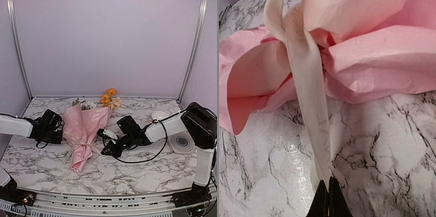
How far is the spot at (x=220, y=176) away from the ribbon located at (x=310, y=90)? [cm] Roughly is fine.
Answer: 16
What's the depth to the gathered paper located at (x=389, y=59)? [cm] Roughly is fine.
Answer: 7
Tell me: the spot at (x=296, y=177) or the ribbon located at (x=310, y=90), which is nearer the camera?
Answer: ribbon located at (x=310, y=90)
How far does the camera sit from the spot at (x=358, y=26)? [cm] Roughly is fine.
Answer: 8
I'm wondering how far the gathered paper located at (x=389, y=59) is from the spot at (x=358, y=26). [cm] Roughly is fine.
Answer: 3
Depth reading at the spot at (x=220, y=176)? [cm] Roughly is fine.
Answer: 14
